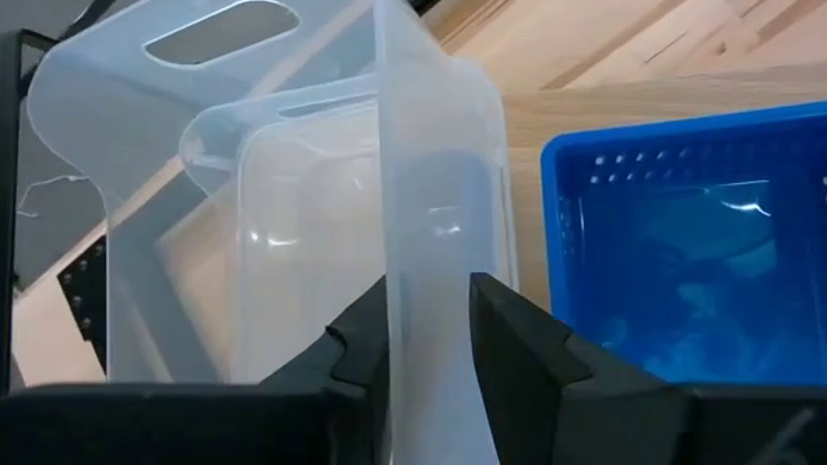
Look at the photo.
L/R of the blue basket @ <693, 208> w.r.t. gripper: right
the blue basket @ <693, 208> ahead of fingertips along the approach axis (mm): 95
